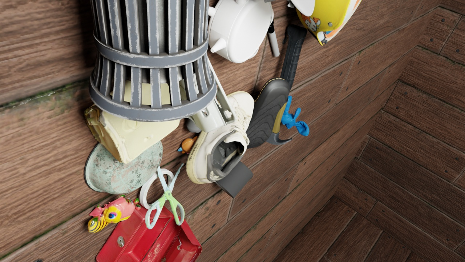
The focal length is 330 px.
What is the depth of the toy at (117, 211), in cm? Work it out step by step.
Opposite edges: (87, 225), (139, 201)
Real span across the view ≈ 10.9 cm
Span in the image = √((139 - 87)² + (225 - 201)²) = 57 px
Depth = focal length · real span / span in the image = 330 · 10.9 / 57 = 63.1 cm
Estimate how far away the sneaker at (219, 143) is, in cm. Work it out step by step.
Opposite edges: (249, 94), (196, 183)
Real span across the view ≈ 21.8 cm
Span in the image = √((249 - 196)² + (183 - 94)²) = 104 px
Depth = focal length · real span / span in the image = 330 · 21.8 / 104 = 69.2 cm
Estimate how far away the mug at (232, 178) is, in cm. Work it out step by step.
Opposite edges: (223, 191), (247, 167)
Real span across the view ≈ 9.8 cm
Span in the image = √((247 - 223)² + (191 - 167)²) = 34 px
Depth = focal length · real span / span in the image = 330 · 9.8 / 34 = 95.1 cm
